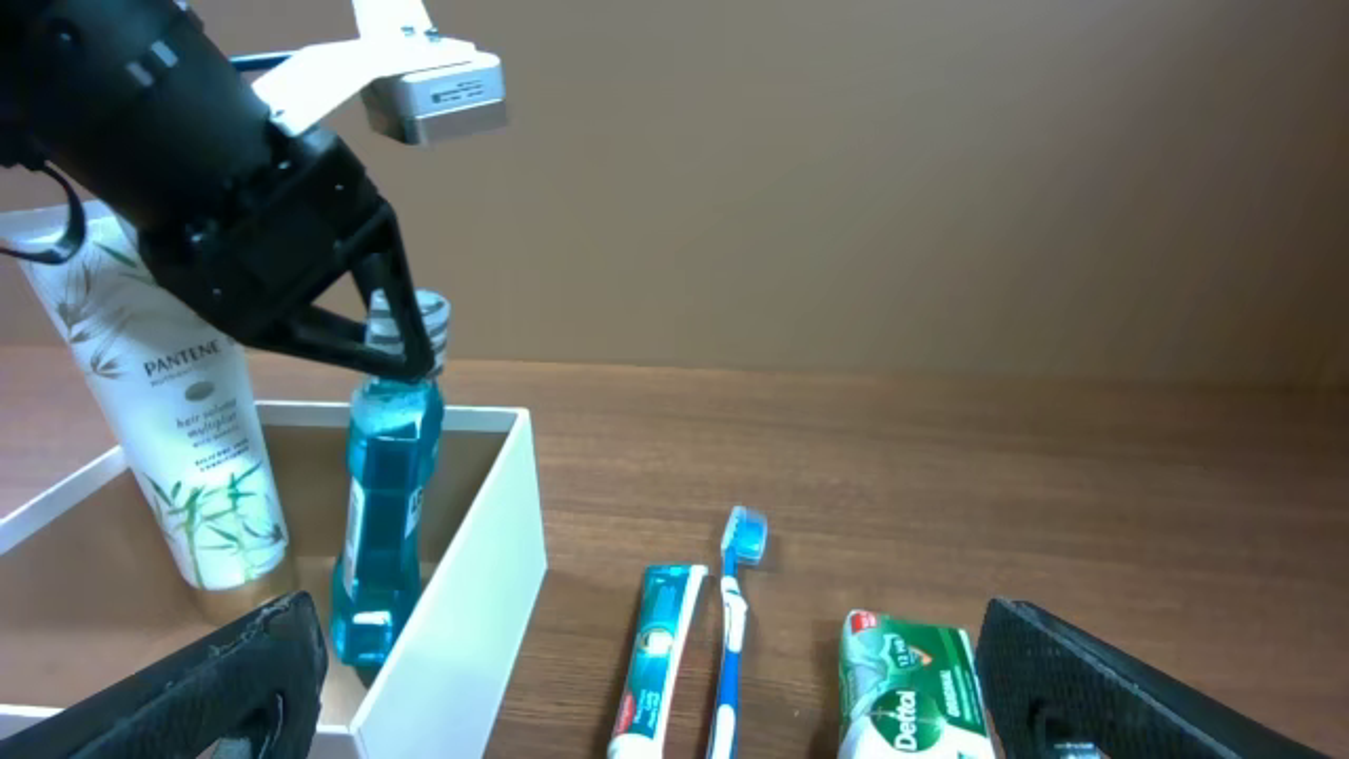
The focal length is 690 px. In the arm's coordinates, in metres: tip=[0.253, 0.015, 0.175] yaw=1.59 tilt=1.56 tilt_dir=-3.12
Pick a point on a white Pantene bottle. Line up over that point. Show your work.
White Pantene bottle: pixel (161, 365)
Where the gripper would land: below the image
Gap right in the image ≈ -0.221 m
Gap up in the image ≈ 0.193 m
Image right, in the arm's axes = (cos(yaw), sin(yaw)) = (cos(1.59), sin(1.59)) = (-0.019, 1.000)
Image up, in the arm's axes = (-sin(yaw), cos(yaw)) = (-1.000, -0.019)
Move = gap right × image right + gap up × image up = -0.221 × (-0.019, 1.000) + 0.193 × (-1.000, -0.019) = (-0.189, -0.225) m
Target = tip + move = (0.253, 0.015) + (-0.189, -0.225) = (0.064, -0.210) m
Distance to move = √((-0.189)² + (-0.225)²) = 0.294 m
Already lined up (within 0.02 m)? 0.294 ≥ 0.02, so no
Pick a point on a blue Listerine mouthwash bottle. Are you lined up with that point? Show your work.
Blue Listerine mouthwash bottle: pixel (395, 407)
Where the gripper would land: below the image
Gap right in the image ≈ -0.110 m
Gap up in the image ≈ 0.167 m
Image right, in the arm's axes = (cos(yaw), sin(yaw)) = (cos(1.59), sin(1.59)) = (-0.019, 1.000)
Image up, in the arm's axes = (-sin(yaw), cos(yaw)) = (-1.000, -0.019)
Move = gap right × image right + gap up × image up = -0.110 × (-0.019, 1.000) + 0.167 × (-1.000, -0.019) = (-0.165, -0.113) m
Target = tip + move = (0.253, 0.015) + (-0.165, -0.113) = (0.088, -0.098) m
Distance to move = √((-0.165)² + (-0.113)²) = 0.200 m
Lined up (within 0.02 m)? 0.200 ≥ 0.02, so no
